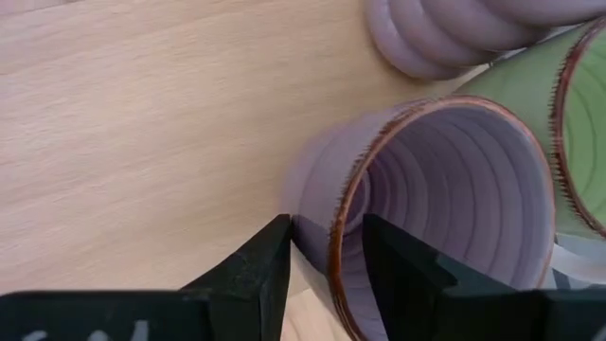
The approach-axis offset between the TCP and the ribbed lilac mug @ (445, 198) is 26 millimeters.
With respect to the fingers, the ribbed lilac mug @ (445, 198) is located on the right.
